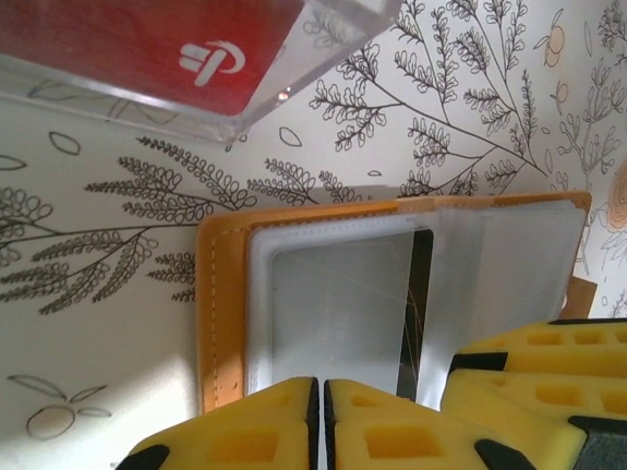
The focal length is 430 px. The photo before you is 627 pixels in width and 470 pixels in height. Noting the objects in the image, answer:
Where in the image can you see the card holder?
(219, 306)

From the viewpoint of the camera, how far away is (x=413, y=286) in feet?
0.420

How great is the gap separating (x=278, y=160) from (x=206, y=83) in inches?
1.18

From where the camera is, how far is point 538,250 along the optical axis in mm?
142

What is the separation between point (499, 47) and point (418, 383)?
0.112 m

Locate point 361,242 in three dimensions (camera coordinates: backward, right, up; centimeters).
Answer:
(-11.4, 1.3, -0.2)

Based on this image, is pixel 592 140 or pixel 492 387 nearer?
pixel 492 387

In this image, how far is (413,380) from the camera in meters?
0.137

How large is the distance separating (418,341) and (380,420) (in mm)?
69

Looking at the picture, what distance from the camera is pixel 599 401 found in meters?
0.094

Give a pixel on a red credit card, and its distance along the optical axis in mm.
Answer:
(124, 33), 66 mm

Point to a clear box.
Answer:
(323,45)

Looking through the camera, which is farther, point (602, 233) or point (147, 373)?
point (602, 233)

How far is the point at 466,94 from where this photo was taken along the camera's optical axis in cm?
13.3

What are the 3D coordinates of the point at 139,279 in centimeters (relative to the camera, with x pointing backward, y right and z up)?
(-9.1, -3.8, -1.0)

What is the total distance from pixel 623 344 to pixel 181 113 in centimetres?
12.8

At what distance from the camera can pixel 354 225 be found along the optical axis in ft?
0.360

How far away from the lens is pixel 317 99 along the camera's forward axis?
105 mm

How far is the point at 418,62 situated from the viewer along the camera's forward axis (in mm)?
119

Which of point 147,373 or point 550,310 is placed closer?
point 147,373
